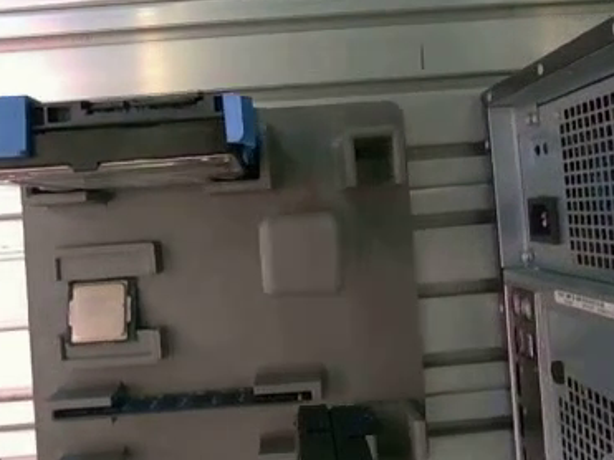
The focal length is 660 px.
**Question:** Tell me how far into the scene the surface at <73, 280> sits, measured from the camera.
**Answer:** approximately 14.1 in

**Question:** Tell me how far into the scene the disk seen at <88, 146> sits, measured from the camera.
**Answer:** approximately 8.6 in

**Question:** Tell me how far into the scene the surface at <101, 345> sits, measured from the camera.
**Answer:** approximately 14.1 in

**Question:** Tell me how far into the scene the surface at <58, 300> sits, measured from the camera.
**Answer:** approximately 14.3 in

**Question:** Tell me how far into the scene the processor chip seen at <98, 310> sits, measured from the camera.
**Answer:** approximately 14.0 in

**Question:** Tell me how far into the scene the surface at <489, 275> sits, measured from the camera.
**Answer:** approximately 15.1 in

